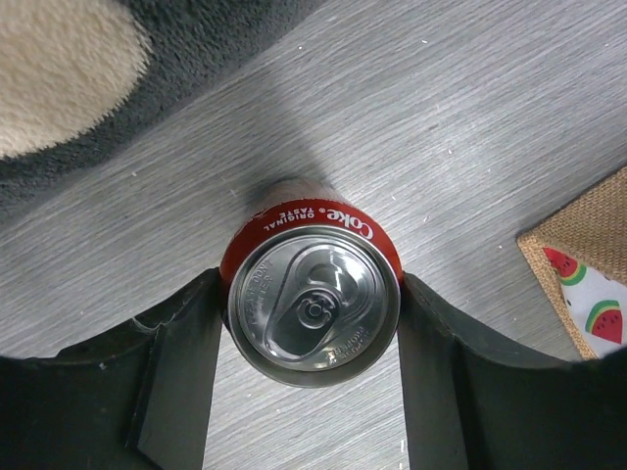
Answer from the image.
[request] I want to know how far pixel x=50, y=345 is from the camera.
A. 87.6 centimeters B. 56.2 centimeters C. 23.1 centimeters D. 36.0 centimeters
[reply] C.
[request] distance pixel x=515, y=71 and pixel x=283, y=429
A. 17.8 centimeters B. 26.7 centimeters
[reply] B.
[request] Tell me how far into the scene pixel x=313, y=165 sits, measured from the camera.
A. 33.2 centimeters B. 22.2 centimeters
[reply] B.
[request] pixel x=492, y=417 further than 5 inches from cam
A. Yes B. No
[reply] B.
